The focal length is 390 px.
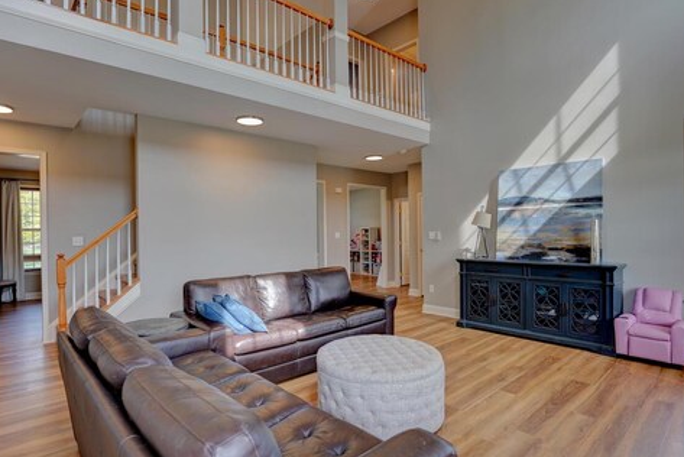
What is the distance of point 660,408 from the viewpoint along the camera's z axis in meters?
2.76

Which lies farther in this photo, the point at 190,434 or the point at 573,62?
the point at 573,62

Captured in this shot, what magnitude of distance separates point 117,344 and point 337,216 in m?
6.39

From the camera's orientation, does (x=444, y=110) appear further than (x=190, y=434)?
Yes

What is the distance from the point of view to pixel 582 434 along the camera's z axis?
2.41 meters

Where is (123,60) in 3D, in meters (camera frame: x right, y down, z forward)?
(-1.67, -1.29, 2.97)

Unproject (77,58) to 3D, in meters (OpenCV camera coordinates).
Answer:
(-1.90, -1.22, 2.79)

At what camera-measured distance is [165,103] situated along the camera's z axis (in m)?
3.81

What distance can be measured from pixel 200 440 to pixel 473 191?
5104 millimetres

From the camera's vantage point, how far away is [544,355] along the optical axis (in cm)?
394

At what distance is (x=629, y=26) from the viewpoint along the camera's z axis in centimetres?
420

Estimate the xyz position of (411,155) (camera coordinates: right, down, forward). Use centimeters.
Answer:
(119, -126, 681)

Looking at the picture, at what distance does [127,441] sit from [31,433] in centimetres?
206

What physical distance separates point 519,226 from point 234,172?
3.62m

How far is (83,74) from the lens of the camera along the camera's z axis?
3.07 meters

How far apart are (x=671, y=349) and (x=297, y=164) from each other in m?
4.56

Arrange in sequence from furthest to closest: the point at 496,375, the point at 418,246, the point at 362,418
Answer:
the point at 418,246
the point at 496,375
the point at 362,418

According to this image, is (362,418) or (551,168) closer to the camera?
(362,418)

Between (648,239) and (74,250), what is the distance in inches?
257

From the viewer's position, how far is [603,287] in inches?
156

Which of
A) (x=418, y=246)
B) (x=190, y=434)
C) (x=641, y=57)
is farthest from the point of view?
(x=418, y=246)

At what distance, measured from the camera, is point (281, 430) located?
1709 mm

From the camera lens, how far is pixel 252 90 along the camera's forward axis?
3713 mm
